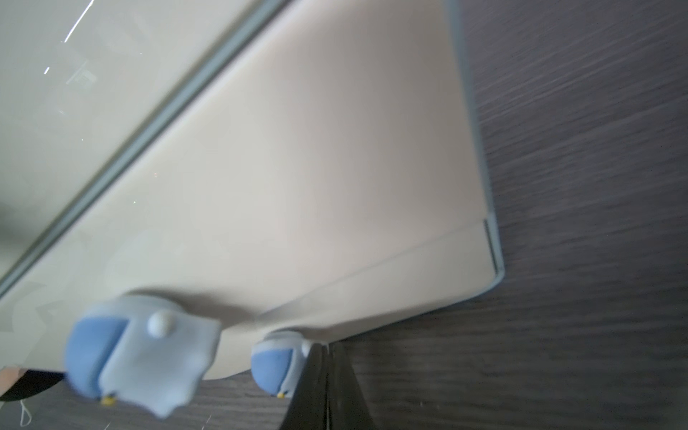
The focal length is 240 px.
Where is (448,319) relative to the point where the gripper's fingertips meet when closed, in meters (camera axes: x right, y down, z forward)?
(0.047, -0.012, 0.003)

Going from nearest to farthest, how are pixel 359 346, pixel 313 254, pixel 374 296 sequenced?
pixel 313 254 < pixel 374 296 < pixel 359 346

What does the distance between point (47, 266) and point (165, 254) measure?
31 millimetres

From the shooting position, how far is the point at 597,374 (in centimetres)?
7.0

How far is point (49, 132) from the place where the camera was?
0.146 ft

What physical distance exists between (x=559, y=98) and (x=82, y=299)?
0.682ft

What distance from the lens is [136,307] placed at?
0.202 ft

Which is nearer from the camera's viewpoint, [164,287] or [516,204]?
[164,287]

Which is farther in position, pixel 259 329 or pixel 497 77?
pixel 497 77

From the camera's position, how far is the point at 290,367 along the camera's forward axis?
0.288 ft

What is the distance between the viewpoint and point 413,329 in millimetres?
104

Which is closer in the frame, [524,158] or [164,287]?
[164,287]

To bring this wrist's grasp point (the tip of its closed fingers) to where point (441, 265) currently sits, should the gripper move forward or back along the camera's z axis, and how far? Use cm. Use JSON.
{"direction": "back", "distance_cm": 1.8}

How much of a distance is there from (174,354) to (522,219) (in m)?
0.131

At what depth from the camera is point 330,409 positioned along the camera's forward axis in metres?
0.064

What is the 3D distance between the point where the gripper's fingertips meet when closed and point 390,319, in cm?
2.8

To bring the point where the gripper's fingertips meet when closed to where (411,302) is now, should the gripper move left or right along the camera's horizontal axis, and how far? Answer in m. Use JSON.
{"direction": "right", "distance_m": 0.030}

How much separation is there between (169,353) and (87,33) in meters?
0.063

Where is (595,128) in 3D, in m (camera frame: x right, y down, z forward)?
(0.113, -0.035, 0.103)

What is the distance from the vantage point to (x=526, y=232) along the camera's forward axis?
0.099m

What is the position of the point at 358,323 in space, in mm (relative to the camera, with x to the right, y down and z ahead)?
(11, 42, 103)

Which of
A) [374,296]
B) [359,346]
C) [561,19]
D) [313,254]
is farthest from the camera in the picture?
[561,19]

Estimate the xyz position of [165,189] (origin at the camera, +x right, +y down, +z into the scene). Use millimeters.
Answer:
(-34, -5, 49)

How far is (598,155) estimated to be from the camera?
0.097 meters

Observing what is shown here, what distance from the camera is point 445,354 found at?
93 mm

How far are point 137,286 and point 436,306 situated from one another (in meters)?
0.104

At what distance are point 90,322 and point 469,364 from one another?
115mm
